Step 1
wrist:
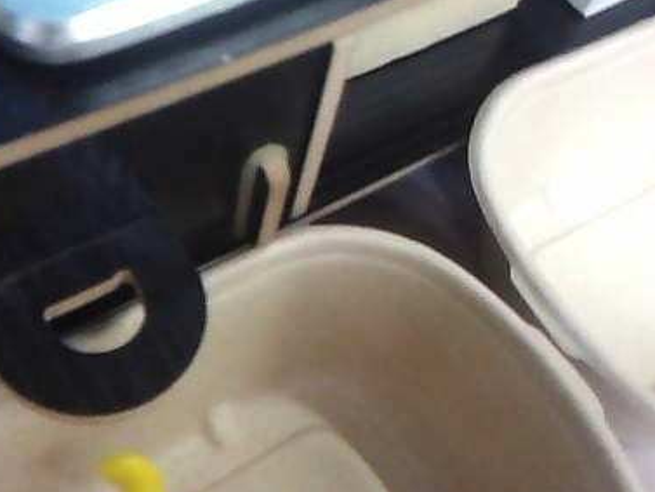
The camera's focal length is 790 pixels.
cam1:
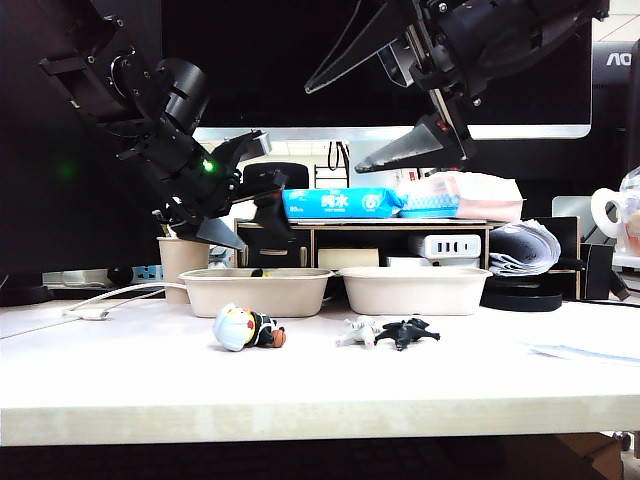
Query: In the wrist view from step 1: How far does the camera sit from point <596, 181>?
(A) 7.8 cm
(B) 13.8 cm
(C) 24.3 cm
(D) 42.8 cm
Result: C
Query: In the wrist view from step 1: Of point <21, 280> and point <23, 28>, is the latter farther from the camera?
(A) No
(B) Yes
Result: A
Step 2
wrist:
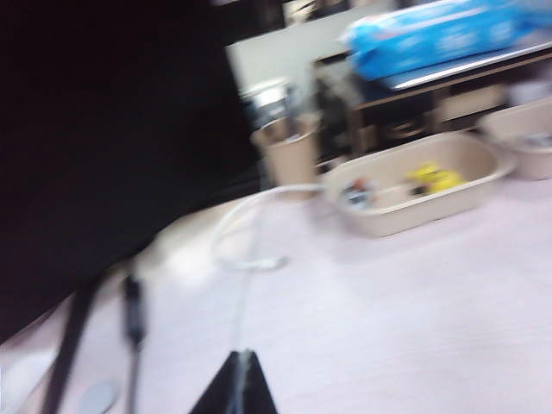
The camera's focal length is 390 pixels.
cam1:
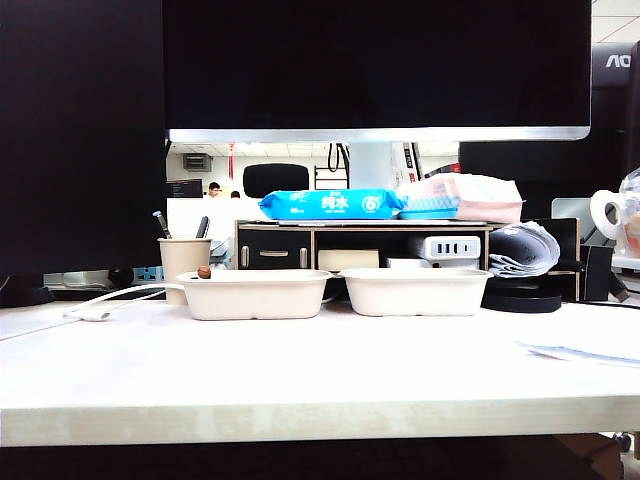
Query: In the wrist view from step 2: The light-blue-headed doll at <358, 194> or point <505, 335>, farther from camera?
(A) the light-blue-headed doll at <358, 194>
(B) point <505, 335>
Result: A
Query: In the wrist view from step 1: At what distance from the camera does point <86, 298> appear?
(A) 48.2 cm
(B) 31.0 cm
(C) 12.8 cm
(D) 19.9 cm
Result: C
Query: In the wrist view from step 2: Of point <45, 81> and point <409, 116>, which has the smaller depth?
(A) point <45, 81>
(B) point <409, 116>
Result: A
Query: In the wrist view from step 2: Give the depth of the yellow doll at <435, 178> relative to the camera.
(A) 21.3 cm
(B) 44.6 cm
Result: B
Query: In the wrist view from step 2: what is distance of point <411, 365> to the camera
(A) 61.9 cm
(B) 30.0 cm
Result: B
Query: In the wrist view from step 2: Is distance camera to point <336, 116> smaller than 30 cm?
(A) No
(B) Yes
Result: A
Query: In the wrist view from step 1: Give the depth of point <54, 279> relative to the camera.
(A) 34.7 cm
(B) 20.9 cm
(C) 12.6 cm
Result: C
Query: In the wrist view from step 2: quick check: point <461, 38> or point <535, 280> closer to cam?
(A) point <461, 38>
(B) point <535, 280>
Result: B
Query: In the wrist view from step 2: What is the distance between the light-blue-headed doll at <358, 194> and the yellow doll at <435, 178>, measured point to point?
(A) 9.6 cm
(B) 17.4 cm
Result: A
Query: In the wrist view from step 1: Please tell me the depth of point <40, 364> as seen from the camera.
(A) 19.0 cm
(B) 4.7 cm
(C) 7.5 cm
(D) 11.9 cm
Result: D
